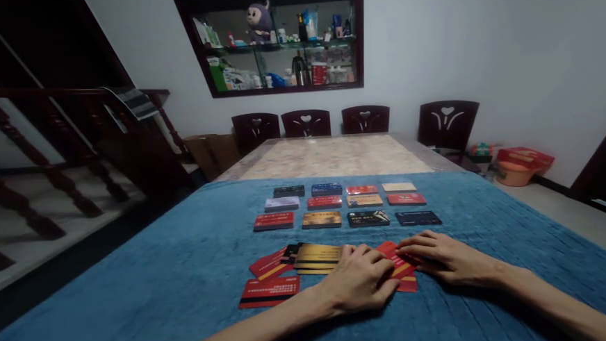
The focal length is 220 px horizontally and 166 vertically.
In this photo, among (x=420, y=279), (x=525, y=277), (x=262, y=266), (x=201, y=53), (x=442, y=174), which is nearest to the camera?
(x=525, y=277)

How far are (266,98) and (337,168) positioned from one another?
156.5 cm

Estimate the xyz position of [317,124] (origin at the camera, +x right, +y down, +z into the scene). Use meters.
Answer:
(0.138, -0.520, 1.916)

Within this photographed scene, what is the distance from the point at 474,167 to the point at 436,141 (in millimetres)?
416

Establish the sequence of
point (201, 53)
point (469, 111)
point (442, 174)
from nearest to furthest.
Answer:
point (442, 174) < point (469, 111) < point (201, 53)

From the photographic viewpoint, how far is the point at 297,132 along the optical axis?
197.6cm

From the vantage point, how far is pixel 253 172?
92.3 centimetres

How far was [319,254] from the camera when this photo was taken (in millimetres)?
382

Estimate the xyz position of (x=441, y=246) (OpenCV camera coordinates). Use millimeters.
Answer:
(215, 156, 309)

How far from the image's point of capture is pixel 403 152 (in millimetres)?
974

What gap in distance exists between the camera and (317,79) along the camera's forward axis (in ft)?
6.205

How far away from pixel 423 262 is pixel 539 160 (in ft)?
7.028

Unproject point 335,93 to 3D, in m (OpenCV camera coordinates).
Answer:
(0.284, -0.861, 1.876)

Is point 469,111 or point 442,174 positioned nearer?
point 442,174

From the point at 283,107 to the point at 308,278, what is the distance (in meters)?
1.922

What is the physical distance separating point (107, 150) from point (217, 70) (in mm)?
1147

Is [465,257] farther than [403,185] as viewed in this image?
No

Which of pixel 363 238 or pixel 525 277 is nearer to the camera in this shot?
pixel 525 277

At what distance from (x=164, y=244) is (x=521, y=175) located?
249.9 centimetres

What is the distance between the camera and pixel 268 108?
2.080 meters

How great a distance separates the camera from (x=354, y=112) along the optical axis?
6.188 ft

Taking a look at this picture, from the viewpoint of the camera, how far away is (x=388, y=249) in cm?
37.5

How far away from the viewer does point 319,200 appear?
57.6 centimetres
